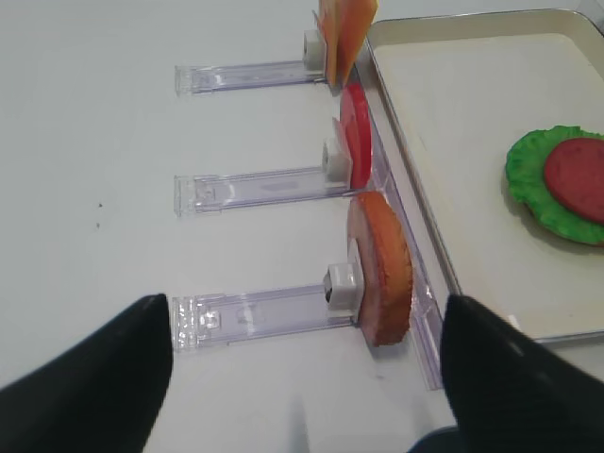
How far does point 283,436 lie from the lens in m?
0.29

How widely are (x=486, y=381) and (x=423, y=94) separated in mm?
399

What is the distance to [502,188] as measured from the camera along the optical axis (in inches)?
15.14

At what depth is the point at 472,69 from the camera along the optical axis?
1.559 feet

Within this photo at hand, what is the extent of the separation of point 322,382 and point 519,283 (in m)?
0.16

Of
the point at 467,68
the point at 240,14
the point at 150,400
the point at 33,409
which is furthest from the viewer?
the point at 240,14

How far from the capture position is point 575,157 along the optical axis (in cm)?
36.5

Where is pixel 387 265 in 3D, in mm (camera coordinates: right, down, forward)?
(46, 33, 254)

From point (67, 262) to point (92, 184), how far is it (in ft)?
0.26

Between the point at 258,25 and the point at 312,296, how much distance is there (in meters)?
0.35

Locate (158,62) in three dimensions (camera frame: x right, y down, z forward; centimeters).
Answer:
(-15.8, -15.5, 50.6)

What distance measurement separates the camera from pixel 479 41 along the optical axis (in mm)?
501

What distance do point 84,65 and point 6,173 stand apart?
0.15 m

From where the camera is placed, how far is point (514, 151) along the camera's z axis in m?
0.38

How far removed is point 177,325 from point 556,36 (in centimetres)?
47.4

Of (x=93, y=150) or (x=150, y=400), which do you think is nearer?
(x=150, y=400)

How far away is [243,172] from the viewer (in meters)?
0.41

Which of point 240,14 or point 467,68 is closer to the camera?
point 467,68

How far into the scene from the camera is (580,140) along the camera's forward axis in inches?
14.71

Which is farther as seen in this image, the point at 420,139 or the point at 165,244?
the point at 420,139

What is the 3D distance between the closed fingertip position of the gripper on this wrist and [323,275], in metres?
0.23

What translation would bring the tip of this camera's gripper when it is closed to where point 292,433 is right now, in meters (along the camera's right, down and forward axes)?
(-0.008, 0.113, 0.165)

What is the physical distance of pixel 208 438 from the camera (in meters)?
0.29

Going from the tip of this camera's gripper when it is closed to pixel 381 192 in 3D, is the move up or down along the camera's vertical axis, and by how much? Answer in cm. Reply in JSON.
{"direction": "up", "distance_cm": 3.9}

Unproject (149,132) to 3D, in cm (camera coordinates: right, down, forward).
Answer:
(-14.7, -7.0, 44.6)

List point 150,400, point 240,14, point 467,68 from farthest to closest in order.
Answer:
point 240,14
point 467,68
point 150,400

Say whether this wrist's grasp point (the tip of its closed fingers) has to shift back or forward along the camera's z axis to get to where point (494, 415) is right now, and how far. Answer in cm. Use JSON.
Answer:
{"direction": "back", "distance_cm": 3.0}
